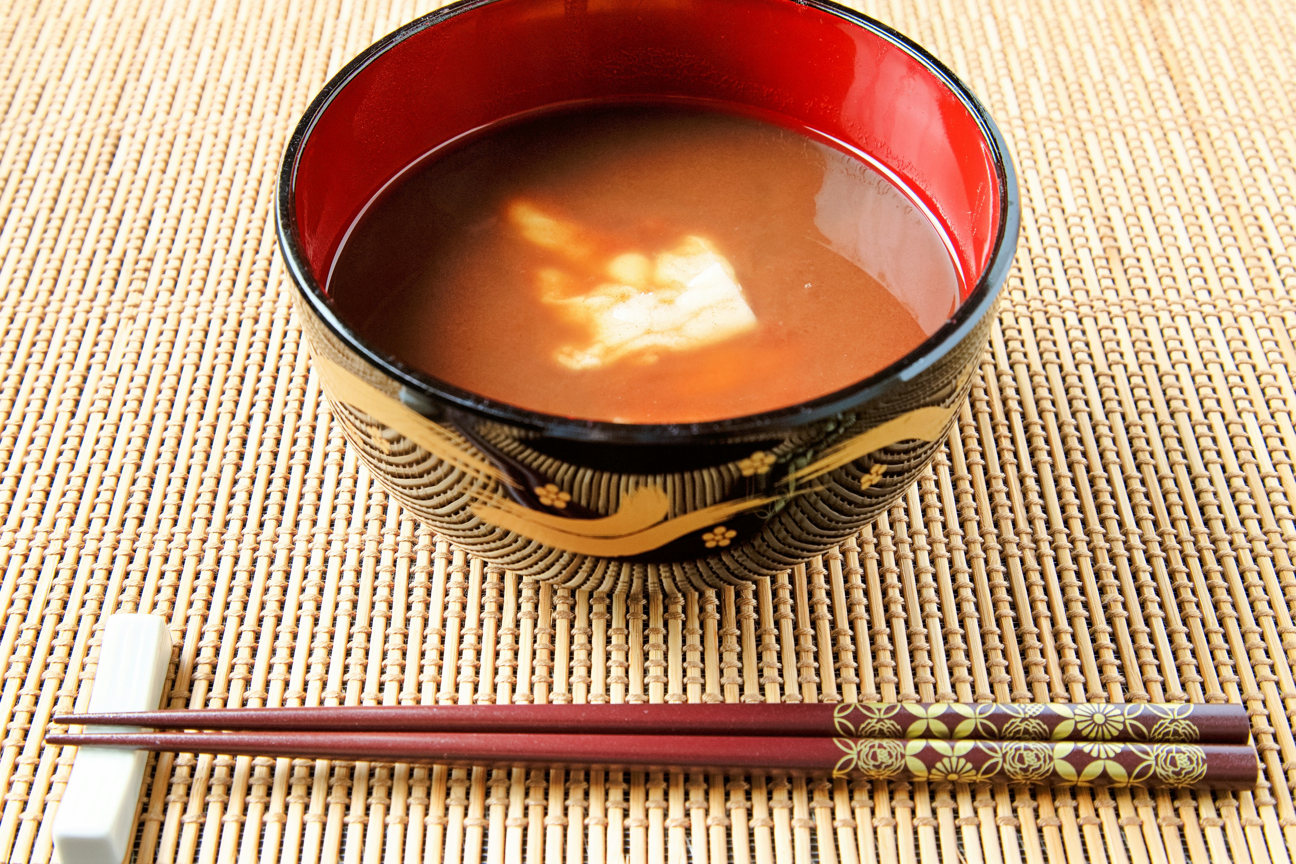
Q: Compute the real length of the dark red chopstick near (744,750). Roughly is fine.
A: About 22 cm, I think.
Q: How long is the pair of chopsticks near (744,738) at its longest point? Roughly is fine.
A: around 22 cm
Q: What distance is there between the dark red chopstick near (744,750) and the floating tofu piece near (655,307)? Roughly is fine.
A: They're about 9 cm apart.
Q: Say the depth of the floating tofu piece near (655,307). Roughly is fine.
A: Estimated at 31 cm.
